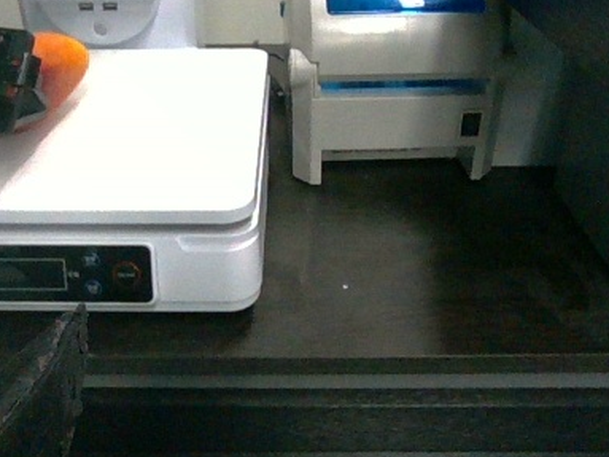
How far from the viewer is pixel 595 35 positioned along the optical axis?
33.4 centimetres

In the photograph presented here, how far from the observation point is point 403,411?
0.422m

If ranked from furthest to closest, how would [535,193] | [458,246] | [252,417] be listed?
1. [535,193]
2. [458,246]
3. [252,417]

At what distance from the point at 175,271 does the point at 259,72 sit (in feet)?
0.779

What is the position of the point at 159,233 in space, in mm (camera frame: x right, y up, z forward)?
(-84, -3, 370)

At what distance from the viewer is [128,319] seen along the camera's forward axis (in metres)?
0.412

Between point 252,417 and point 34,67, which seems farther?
point 252,417

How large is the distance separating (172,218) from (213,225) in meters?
0.025

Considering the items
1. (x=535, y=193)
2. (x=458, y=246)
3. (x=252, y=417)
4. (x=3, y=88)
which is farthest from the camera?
(x=535, y=193)

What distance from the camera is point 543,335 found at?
414mm

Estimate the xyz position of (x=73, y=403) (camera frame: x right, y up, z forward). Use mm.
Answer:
(-34, -26, 96)

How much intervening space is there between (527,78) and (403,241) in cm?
17.1

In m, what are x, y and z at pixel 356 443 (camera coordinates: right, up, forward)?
(0.034, -0.140, 0.432)

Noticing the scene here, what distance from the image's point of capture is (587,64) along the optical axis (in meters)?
0.348

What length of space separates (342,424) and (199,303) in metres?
0.124

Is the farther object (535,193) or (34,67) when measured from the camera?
(535,193)

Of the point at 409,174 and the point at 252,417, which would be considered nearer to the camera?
the point at 252,417

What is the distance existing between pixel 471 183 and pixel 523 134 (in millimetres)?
61

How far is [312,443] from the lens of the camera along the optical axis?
427 millimetres

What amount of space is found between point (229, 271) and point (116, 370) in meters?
0.091

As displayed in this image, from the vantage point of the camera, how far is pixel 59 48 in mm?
448

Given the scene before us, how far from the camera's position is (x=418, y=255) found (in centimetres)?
48.2

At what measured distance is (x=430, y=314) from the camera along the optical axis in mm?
429
